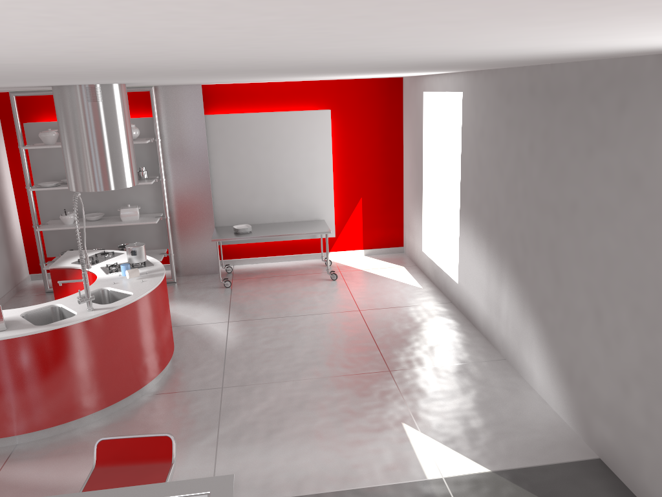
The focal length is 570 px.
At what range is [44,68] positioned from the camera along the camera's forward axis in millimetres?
2104

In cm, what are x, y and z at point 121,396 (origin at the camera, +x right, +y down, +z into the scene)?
(-171, 121, 470)

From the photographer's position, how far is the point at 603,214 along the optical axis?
3.66m

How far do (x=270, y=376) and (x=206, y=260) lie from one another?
3314mm

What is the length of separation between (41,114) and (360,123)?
434 cm

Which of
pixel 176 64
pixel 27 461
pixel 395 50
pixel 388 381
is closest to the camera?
pixel 395 50

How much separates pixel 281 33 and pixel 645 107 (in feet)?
9.15

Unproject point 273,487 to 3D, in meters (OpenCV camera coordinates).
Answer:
(-0.37, 1.56, 3.74)

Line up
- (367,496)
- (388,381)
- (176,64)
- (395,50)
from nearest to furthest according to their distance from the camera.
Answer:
(395,50)
(176,64)
(367,496)
(388,381)

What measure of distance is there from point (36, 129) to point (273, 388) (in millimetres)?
4960

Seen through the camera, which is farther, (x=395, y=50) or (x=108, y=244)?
(x=108, y=244)

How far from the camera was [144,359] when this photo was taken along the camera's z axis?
488 centimetres

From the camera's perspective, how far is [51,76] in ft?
9.33

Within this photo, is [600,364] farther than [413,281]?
No

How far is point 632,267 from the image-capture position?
11.2 ft

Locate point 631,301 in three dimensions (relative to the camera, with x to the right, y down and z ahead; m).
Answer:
(1.81, 0.32, 3.44)

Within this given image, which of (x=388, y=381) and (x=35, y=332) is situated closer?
(x=35, y=332)

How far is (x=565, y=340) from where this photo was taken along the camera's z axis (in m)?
4.23

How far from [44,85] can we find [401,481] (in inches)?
167

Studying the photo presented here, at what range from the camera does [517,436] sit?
417 cm

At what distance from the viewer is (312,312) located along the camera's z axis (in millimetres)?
6623

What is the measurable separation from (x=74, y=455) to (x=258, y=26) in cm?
406

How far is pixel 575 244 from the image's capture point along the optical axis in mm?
4009
